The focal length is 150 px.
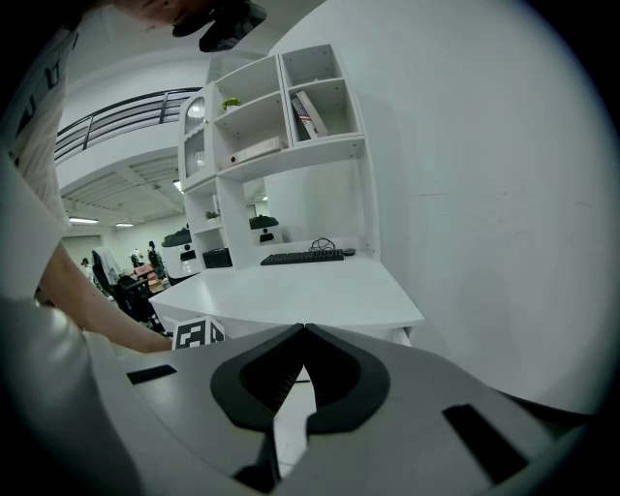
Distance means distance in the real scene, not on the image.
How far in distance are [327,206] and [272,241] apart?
2.466ft

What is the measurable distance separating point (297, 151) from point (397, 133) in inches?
19.18

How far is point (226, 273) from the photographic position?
2.245ft

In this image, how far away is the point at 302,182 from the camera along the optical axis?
1180mm

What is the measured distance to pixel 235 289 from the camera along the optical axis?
0.49 metres

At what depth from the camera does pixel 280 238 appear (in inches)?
62.65

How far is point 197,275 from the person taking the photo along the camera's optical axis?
2.345 ft

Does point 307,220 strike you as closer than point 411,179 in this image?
No

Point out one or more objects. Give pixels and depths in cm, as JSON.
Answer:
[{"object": "keyboard", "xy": [301, 256], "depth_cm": 73.9}]

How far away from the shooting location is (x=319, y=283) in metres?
0.47

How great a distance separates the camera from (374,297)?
13.41 inches

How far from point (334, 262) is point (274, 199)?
50.35 inches

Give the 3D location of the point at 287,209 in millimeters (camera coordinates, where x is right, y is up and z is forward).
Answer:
(-223, 457, 1480)

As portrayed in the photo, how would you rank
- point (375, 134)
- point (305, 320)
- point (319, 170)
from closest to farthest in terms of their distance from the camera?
point (305, 320) → point (375, 134) → point (319, 170)

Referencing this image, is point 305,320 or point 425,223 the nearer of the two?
point 305,320

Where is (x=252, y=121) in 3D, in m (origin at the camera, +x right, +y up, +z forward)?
(-0.302, 0.710, 0.597)

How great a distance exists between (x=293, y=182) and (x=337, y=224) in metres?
0.62

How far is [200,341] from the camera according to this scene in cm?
17.0
